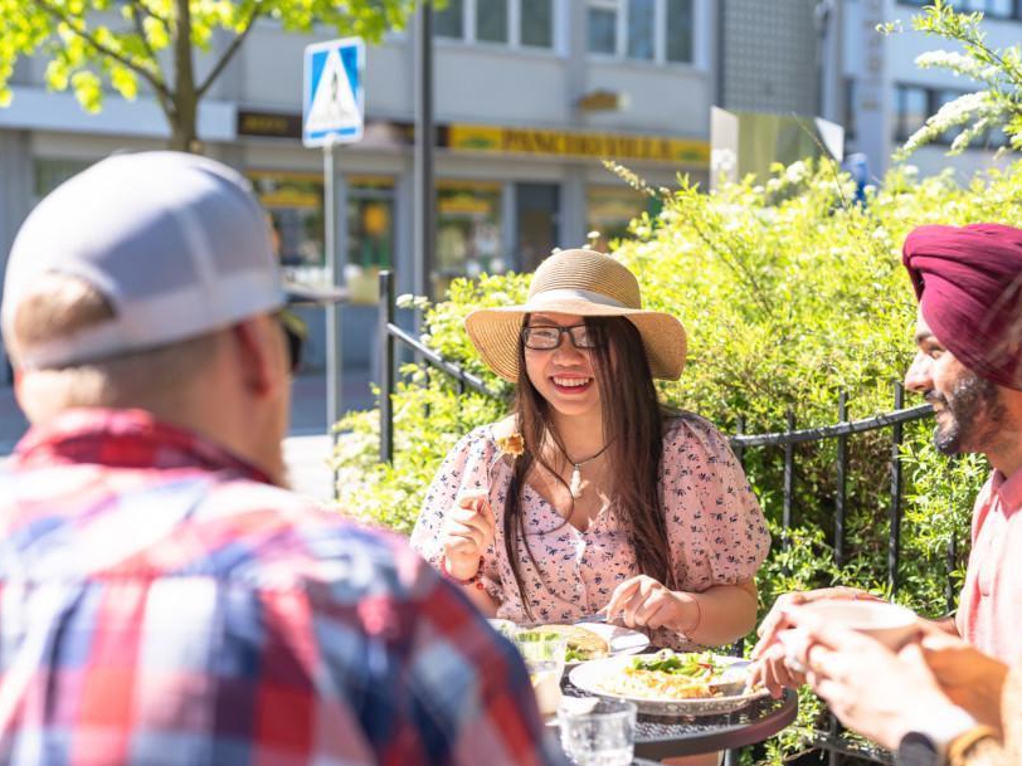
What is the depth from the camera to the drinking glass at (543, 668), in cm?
274.6
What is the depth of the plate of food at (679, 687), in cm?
274.4
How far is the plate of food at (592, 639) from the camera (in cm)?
308.6
